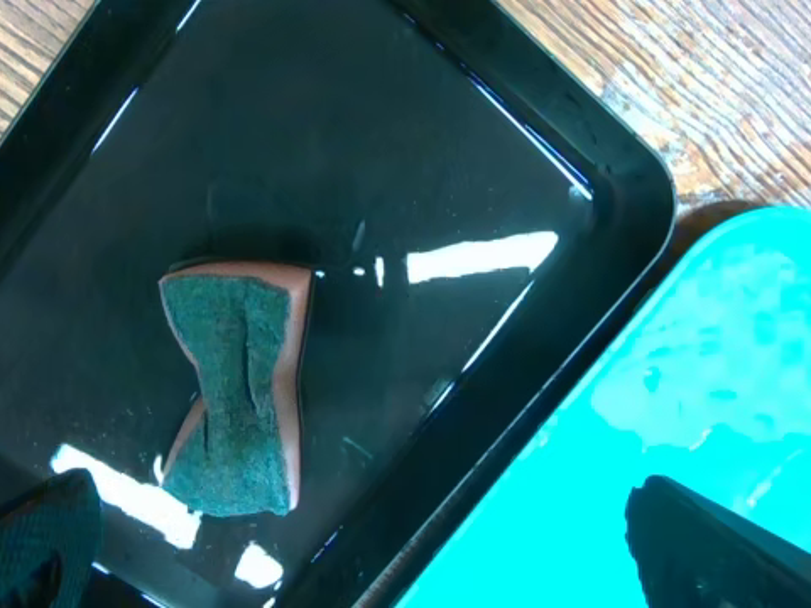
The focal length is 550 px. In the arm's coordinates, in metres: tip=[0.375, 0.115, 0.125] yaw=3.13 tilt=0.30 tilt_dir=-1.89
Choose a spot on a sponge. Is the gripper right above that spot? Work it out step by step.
Sponge: at (234, 389)
Where the gripper would land: (334, 335)
Gap right in the picture ≈ -0.037 m
Gap up in the picture ≈ -0.012 m
Picture right, in the arm's axes = (cos(yaw), sin(yaw)) = (cos(3.13), sin(3.13)) = (-1.000, 0.012)
Picture up, in the arm's axes = (-sin(yaw), cos(yaw)) = (-0.012, -1.000)
Move = gap right × picture right + gap up × picture up = -0.037 × (-1.000, 0.012) + (-0.012) × (-0.012, -1.000) = (0.037, 0.012) m
New position = tip + move = (0.375, 0.115) + (0.037, 0.012) = (0.412, 0.127) m
Length of the move = √(0.037² + 0.012²) = 0.039 m
Lined up (within 0.02 m)? 0.039 ≥ 0.02, so no
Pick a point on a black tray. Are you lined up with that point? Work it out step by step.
Black tray: at (534, 117)
Where the gripper would land: (334, 335)
Gap right in the picture ≈ 0.076 m
Gap up in the picture ≈ 0.087 m
Picture right, in the arm's axes = (cos(yaw), sin(yaw)) = (cos(3.13), sin(3.13)) = (-1.000, 0.012)
Picture up, in the arm's axes = (-sin(yaw), cos(yaw)) = (-0.012, -1.000)
Move = gap right × picture right + gap up × picture up = 0.076 × (-1.000, 0.012) + 0.087 × (-0.012, -1.000) = (-0.077, -0.086) m
New position = tip + move = (0.375, 0.115) + (-0.077, -0.086) = (0.298, 0.029) m
Length of the move = √((-0.077)² + (-0.086)²) = 0.115 m
Lined up (within 0.02 m)? 0.115 ≥ 0.02, so no
